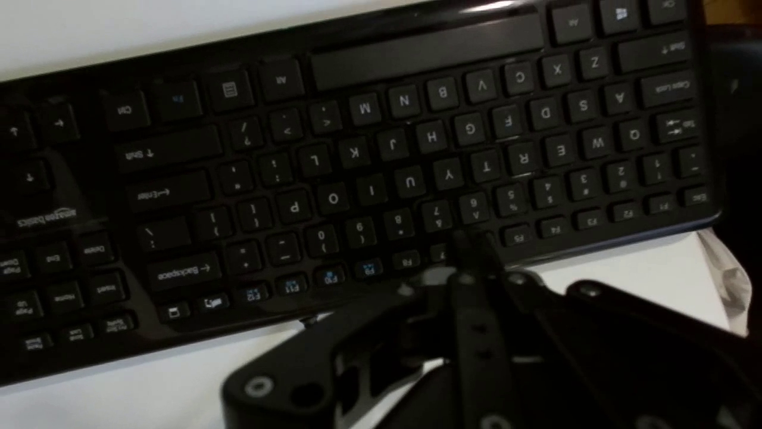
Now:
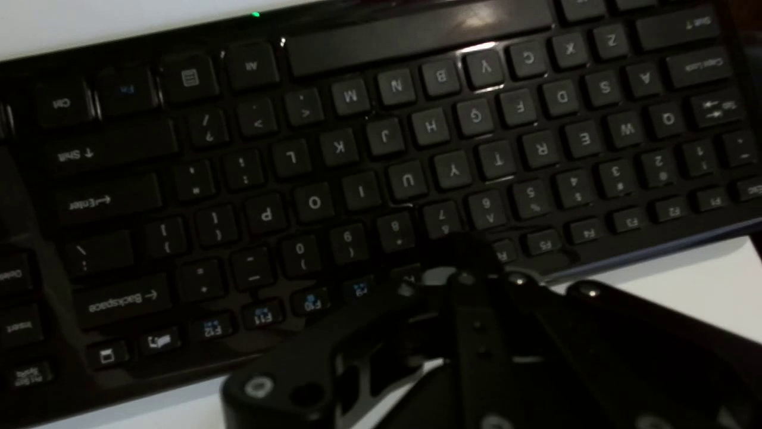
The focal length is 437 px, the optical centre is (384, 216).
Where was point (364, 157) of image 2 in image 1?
[374, 162]
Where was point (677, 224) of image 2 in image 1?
[629, 223]
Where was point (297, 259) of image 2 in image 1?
[319, 243]
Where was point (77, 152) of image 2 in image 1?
[140, 152]
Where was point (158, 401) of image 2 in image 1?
[209, 342]
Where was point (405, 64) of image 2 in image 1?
[412, 80]
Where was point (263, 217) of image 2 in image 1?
[292, 209]
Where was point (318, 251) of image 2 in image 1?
[336, 237]
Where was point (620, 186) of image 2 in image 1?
[586, 191]
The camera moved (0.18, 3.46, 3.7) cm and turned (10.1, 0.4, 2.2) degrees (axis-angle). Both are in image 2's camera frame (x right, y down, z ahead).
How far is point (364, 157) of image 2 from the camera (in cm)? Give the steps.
In image 1: (374, 162)
Lens distortion: small
Without the rotation = (374, 162) rotated by (-10.1, -0.4, -2.2) degrees = (370, 240)
Disparity in y = 240 - 157 = 83 px
Pixels from centre = 240 - 216 = 24 px
Depth = (focal length · move down - pixels from centre · move ahead) / disparity = (437 · 3.46 - 24 · 3.7) / 83 = (1512.02 - 88.8) / 83 = 1423.22 / 83 = 17.1 cm
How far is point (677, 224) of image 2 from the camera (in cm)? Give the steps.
In image 1: (629, 223)
Lens distortion: small
Without the rotation = (629, 223) rotated by (-10.1, -0.4, -2.2) degrees = (631, 291)
Disparity in y = 291 - 224 = 67 px
Pixels from centre = 291 - 216 = 75 px
Depth = (focal length · move down - pixels from centre · move ahead) / disparity = (437 · 3.46 - 75 · 3.7) / 67 = (1512.02 - 277.5) / 67 = 1234.52 / 67 = 18.4 cm
